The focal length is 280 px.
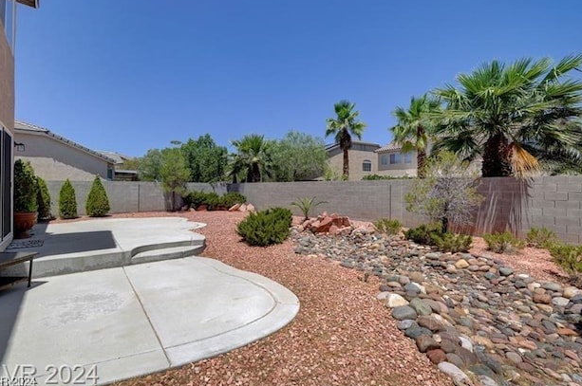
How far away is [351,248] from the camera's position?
765cm

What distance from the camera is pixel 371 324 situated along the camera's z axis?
342 cm

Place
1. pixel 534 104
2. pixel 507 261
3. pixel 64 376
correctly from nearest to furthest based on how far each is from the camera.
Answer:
1. pixel 64 376
2. pixel 507 261
3. pixel 534 104

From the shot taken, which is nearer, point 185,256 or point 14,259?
point 14,259

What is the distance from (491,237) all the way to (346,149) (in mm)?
14917

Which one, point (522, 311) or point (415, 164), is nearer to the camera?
point (522, 311)

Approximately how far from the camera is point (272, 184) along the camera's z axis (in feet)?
54.6

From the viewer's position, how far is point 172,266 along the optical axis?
549 centimetres

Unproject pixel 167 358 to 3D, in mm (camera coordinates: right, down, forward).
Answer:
(-1082, 1446, 2473)

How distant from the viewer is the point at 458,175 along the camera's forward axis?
7.88 m

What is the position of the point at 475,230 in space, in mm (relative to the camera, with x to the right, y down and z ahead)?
(5583, 1146, 8636)

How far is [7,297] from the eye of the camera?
3.75 meters

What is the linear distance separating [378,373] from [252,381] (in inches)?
45.0

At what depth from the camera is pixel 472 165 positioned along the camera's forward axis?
906 centimetres

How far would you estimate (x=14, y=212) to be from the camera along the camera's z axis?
7.20 metres

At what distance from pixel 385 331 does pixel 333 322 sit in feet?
2.00

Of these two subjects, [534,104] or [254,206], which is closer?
[534,104]

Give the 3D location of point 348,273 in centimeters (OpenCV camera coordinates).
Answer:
(108, 151, 531)

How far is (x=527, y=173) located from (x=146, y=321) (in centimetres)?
933

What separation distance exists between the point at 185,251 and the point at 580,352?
22.0 ft

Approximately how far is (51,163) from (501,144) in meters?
23.0

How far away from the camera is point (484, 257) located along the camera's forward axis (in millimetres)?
6267

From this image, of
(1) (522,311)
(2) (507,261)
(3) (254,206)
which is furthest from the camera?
(3) (254,206)
